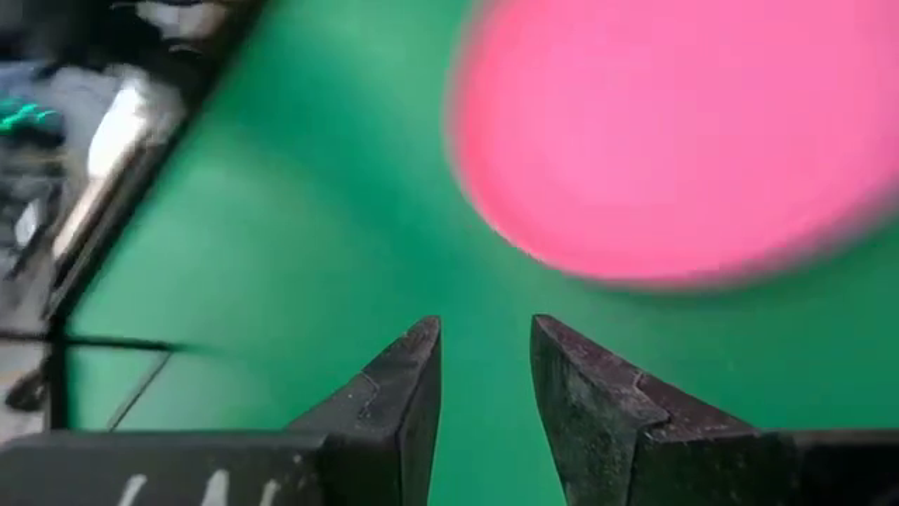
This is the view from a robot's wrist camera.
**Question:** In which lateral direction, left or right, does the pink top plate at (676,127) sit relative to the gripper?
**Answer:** That's right.

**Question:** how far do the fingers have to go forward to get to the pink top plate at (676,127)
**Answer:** I'd say 11.3 centimetres.

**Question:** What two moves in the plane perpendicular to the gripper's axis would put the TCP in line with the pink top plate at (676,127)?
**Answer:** It's 8.9 centimetres to the right and 4.1 centimetres up in the gripper's frame.

